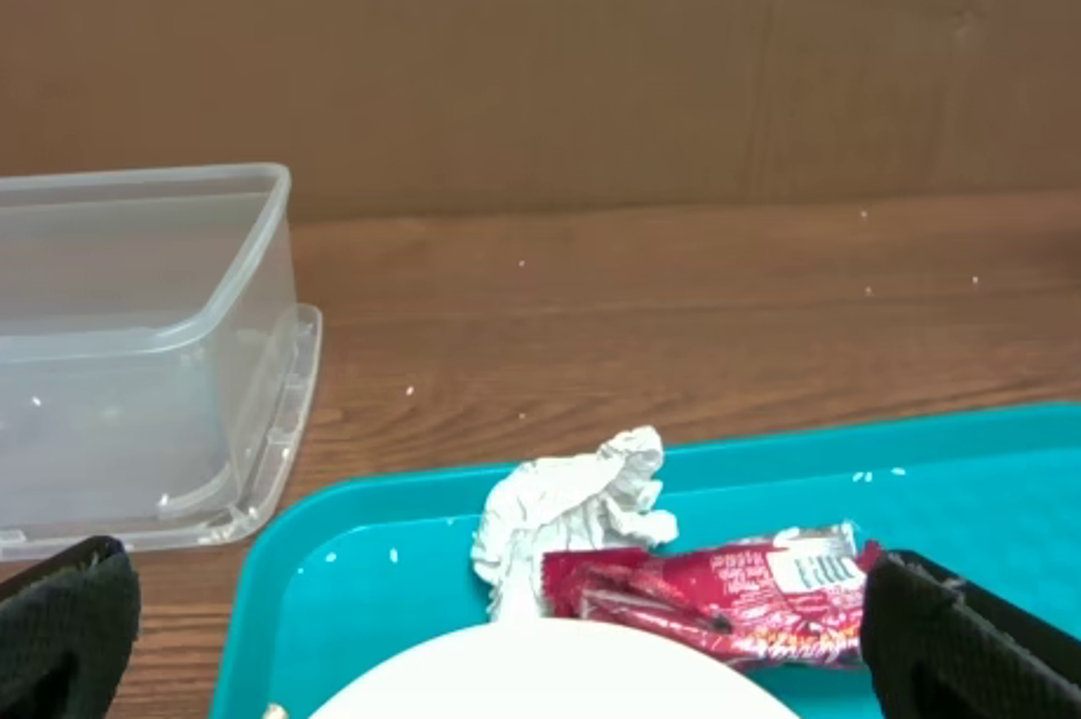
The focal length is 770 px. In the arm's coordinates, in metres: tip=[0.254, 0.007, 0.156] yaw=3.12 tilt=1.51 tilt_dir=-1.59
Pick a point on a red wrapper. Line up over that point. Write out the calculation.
Red wrapper: at (753, 600)
Going straight down, the gripper lands: below the picture
Gap right in the picture ≈ 0.087 m
Gap up in the picture ≈ 0.120 m
Picture right, in the arm's axes = (cos(yaw), sin(yaw)) = (cos(3.12), sin(3.12)) = (-1.000, 0.022)
Picture up, in the arm's axes = (-sin(yaw), cos(yaw)) = (-0.022, -1.000)
Move = gap right × picture right + gap up × picture up = 0.087 × (-1.000, 0.022) + 0.120 × (-0.022, -1.000) = (-0.090, -0.118) m
Target = tip + move = (0.254, 0.007) + (-0.090, -0.118) = (0.164, -0.111) m
Length of the move = √((-0.090)² + (-0.118)²) = 0.148 m
Lined up to begin with (within 0.02 m)? 0.148 ≥ 0.02, so no
